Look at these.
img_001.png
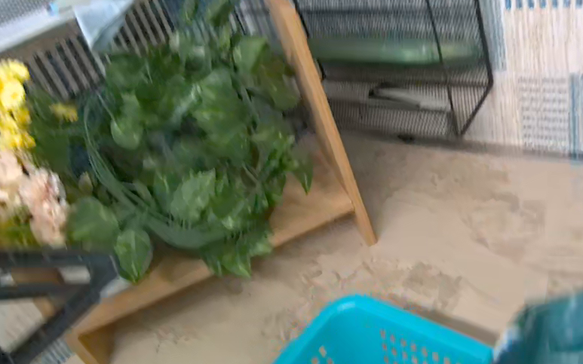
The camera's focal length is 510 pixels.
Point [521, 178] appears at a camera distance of 66.9 centimeters.
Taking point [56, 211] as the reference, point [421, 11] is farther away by 17.3 centimeters.
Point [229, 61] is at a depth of 58.8 centimeters.
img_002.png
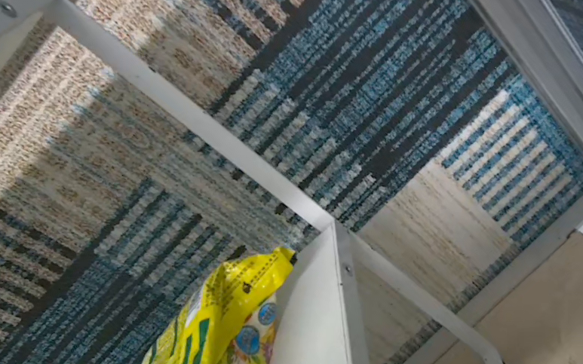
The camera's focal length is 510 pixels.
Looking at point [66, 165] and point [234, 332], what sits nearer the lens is point [234, 332].
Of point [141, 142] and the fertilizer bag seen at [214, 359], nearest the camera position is the fertilizer bag seen at [214, 359].
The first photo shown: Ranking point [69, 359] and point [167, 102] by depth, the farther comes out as point [69, 359].
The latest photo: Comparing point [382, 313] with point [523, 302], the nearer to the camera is point [523, 302].
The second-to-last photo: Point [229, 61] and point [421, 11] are 30.0 centimeters apart.
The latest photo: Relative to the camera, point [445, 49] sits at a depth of 34.0 centimeters.
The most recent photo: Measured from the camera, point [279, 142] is 36.4 centimeters away.
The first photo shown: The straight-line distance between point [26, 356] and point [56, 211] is 31.0 centimeters.
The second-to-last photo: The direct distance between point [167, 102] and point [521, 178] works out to 46.7 centimeters.
